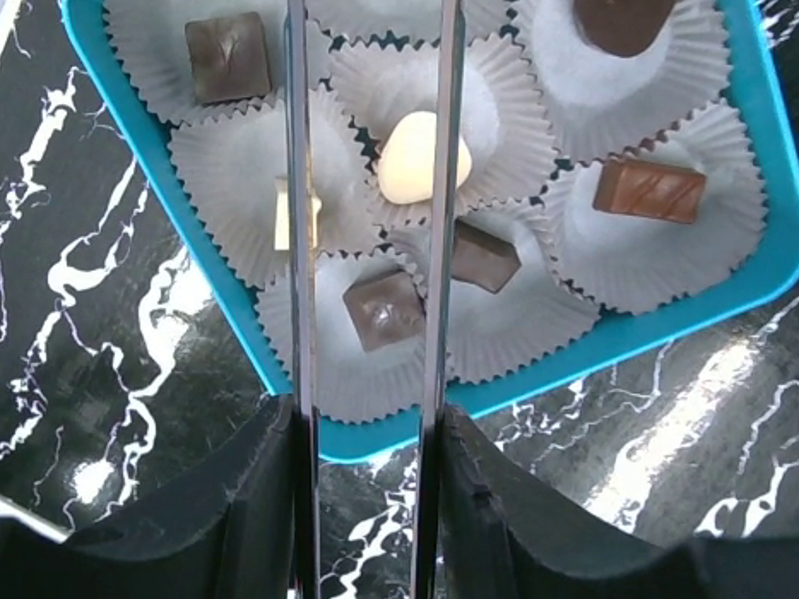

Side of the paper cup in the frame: right.
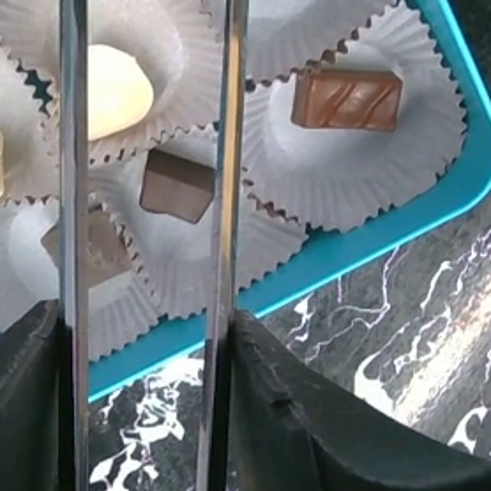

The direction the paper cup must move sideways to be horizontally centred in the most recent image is left.
